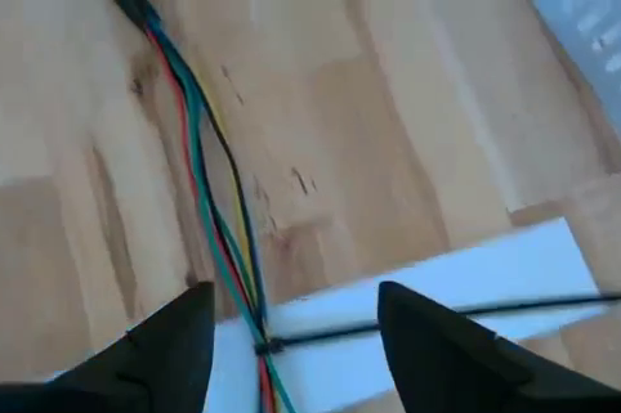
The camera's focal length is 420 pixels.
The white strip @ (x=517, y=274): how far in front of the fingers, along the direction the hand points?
About 8.9cm.
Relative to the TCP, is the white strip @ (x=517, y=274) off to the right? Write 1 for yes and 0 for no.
1
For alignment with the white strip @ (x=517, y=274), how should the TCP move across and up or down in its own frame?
Right 11.3cm and down 3.8cm.
